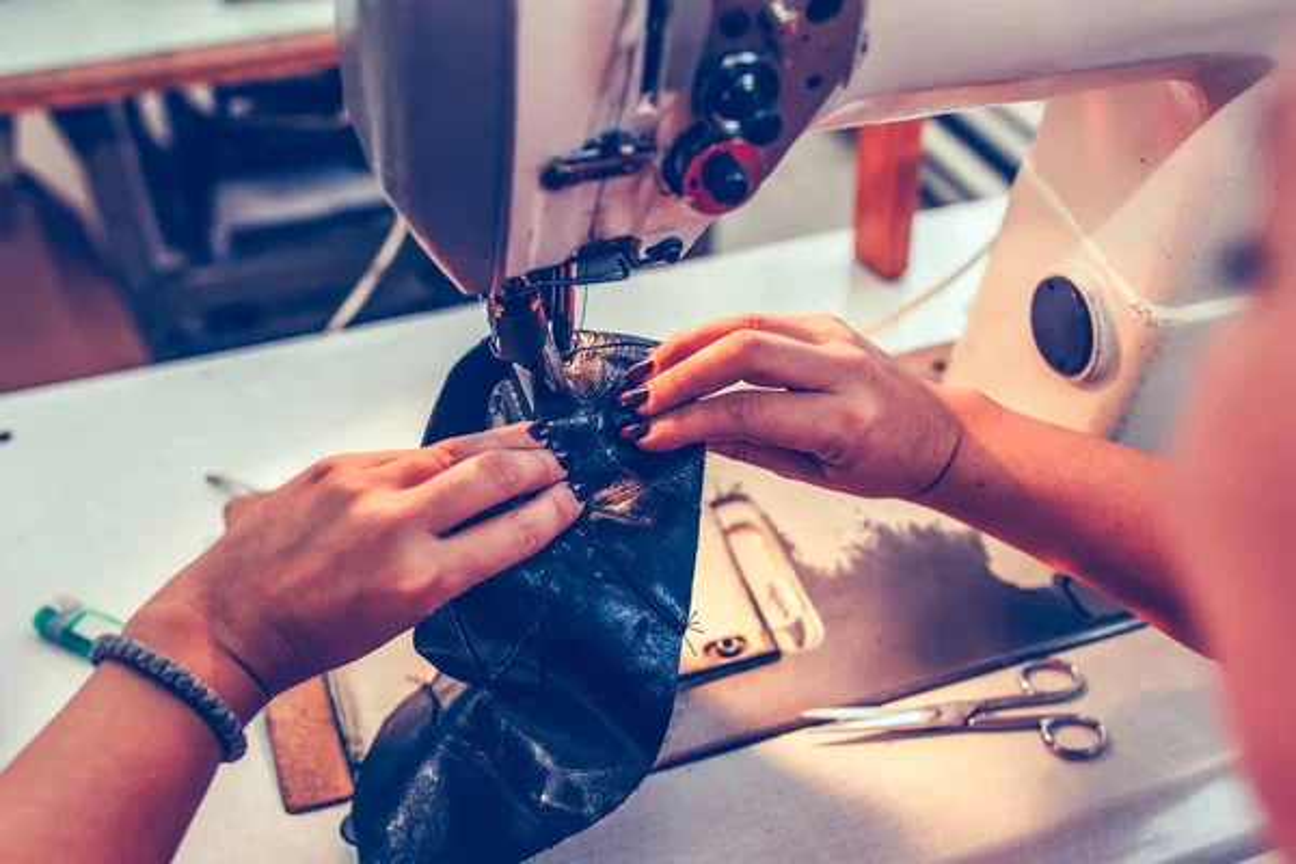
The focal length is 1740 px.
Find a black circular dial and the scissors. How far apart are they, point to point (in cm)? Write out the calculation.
Black circular dial: at (737, 91), depth ≈ 72.3 cm
Scissors: at (988, 716), depth ≈ 86.0 cm
Difference across the image ≈ 31.1 cm
Depth difference = 86.0 - 72.3 = 13.7 cm
Total distance = sqrt(difference across the image^2 + depth difference^2) = sqrt(31.1^2 + 13.7^2) = 34.0 cm
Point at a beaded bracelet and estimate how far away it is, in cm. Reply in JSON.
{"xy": [178, 687], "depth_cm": 71.9}
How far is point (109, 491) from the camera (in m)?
1.00
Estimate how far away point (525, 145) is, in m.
0.71
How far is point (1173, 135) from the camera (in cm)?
85.0
